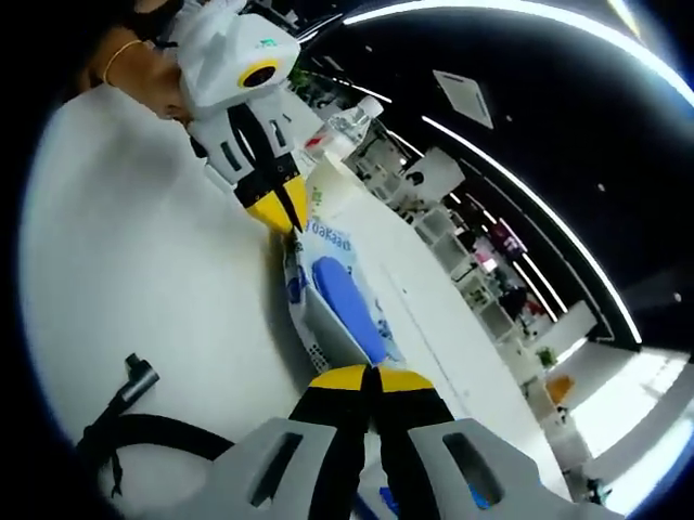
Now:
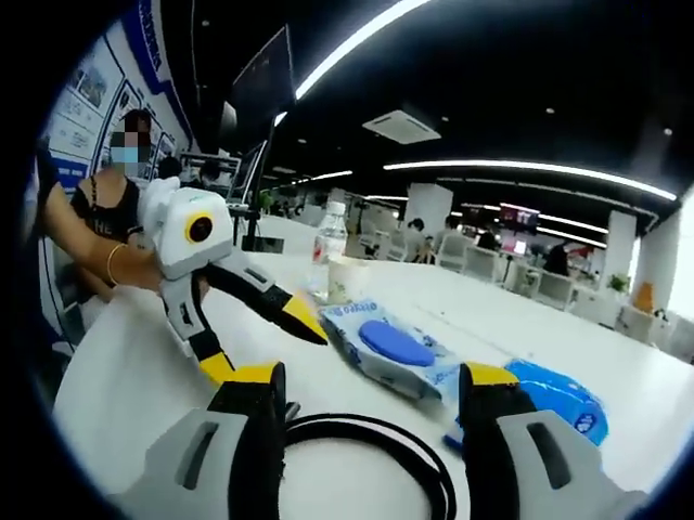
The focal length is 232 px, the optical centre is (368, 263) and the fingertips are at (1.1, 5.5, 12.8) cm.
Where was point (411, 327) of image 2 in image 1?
[372, 297]
